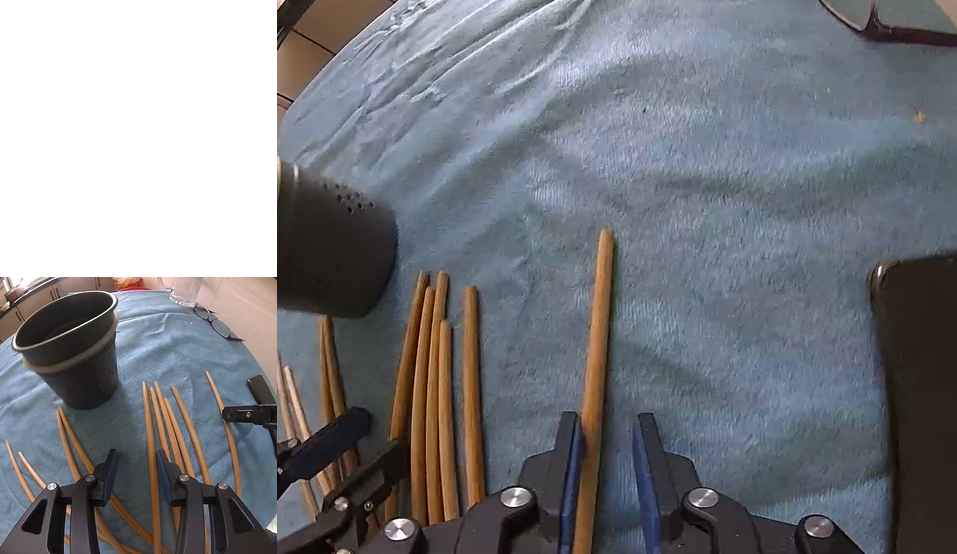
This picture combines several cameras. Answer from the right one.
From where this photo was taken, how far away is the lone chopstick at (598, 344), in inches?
Approximately 5.2 in.
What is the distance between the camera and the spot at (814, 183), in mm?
Approximately 121 mm.
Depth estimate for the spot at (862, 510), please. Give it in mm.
Approximately 90 mm.
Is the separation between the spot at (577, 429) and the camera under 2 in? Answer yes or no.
No.
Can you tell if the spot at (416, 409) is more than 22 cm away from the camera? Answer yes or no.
No.
